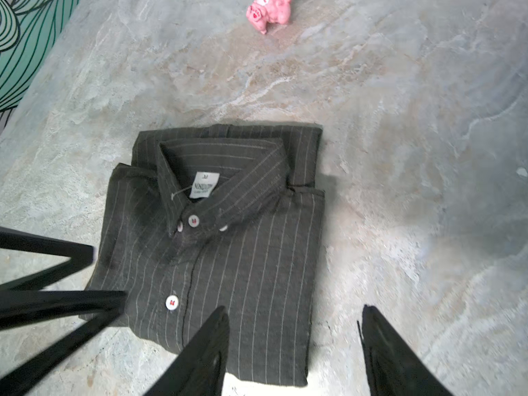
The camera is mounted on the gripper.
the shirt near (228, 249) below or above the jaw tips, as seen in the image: above
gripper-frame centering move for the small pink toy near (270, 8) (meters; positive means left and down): +0.03, -0.15
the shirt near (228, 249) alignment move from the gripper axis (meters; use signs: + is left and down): +0.06, +0.06
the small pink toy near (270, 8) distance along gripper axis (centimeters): 31
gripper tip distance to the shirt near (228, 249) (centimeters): 14
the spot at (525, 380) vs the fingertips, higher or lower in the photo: lower
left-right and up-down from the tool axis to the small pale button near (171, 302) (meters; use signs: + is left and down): +0.11, +0.10
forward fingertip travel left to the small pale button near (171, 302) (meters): 0.09
